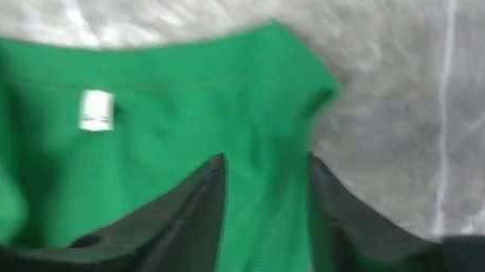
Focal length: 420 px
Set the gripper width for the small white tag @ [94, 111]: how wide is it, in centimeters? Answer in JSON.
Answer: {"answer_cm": 1.6}
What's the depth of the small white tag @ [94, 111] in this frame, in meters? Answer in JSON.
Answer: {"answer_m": 0.195}
